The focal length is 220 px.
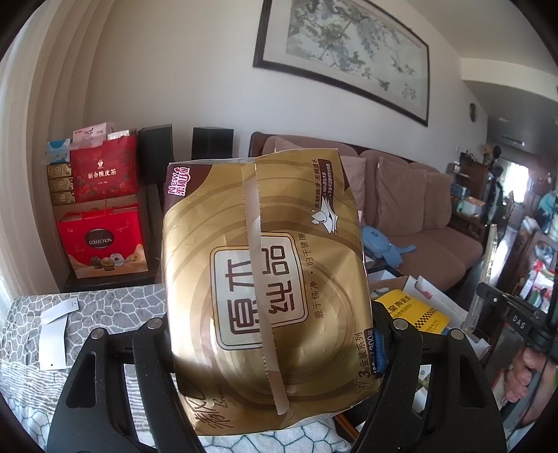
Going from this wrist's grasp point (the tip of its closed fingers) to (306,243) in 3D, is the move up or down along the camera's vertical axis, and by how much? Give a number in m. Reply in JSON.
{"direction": "up", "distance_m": 0.027}

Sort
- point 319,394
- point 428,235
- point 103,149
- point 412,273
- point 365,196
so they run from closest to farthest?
1. point 319,394
2. point 103,149
3. point 412,273
4. point 365,196
5. point 428,235

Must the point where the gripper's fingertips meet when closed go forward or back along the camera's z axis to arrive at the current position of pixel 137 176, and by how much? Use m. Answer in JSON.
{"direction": "forward", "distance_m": 0.520}

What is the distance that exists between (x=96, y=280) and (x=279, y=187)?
83.3 cm

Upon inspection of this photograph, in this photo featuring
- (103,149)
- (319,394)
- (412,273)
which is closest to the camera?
(319,394)

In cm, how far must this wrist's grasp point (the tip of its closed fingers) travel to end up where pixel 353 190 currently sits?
103.7

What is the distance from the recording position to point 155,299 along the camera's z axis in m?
0.345

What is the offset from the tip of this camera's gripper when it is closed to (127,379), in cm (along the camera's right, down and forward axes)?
(-20.6, 18.0, 5.2)

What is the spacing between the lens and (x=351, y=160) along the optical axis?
1.101 metres

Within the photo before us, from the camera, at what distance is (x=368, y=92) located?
3.992ft

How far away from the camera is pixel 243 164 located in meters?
0.096

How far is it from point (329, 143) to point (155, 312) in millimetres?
1137

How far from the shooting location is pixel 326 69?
1063mm

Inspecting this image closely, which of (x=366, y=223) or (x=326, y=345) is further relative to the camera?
(x=366, y=223)

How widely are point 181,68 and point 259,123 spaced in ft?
1.767

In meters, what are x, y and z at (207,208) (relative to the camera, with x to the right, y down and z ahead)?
(-0.029, -0.007, 0.085)

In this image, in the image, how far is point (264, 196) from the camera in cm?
8.9

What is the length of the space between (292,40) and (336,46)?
0.326 m

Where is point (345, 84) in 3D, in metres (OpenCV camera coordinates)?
(0.444, -0.918, 1.142)

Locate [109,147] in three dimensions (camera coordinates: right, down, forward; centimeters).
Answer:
(-56.9, -26.2, 53.1)

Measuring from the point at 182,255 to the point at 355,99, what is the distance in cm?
152.9

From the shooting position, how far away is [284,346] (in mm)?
68

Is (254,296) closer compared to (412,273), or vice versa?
(254,296)

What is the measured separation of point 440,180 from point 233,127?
1.654m

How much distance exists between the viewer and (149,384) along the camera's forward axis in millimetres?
42

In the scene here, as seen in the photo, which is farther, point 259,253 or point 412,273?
point 412,273

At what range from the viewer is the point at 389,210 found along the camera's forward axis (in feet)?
3.958
